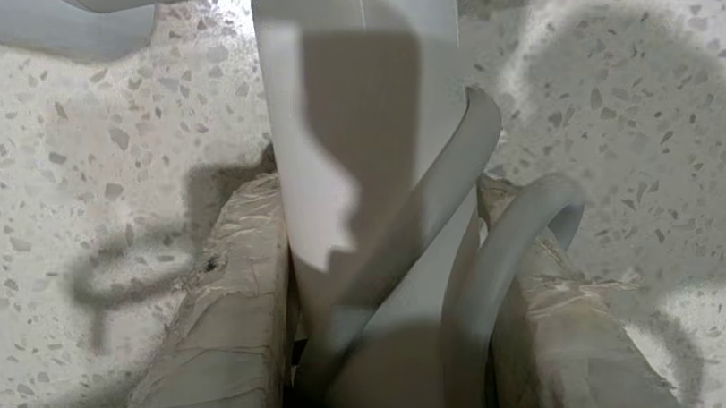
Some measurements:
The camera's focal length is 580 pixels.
Q1. What is the depth value of the point at (658,286), in cm? Format: JSON
A1. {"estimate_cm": 16.8}

Q2. What is the depth value of the point at (683,321), in cm? Format: JSON
A2. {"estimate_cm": 17.3}

Q3. What is the depth value of the point at (128,139), in cm? Format: JSON
A3. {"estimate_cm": 14.0}

Q4. What is the depth value of the point at (679,39), in cm? Format: JSON
A4. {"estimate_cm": 14.5}

Q5. What is the depth value of the point at (610,7), in cm? Format: JSON
A5. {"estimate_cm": 14.1}

Q6. What is the depth value of the point at (203,106), in cm? Format: JSON
A6. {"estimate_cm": 13.9}

Q7. What depth would a depth sensor at the camera report for the point at (608,150), in cm? Format: JSON
A7. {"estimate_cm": 15.3}

Q8. How far is the point at (658,286) from the point at (203,106), in cm? Format: JSON
A8. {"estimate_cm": 13.5}

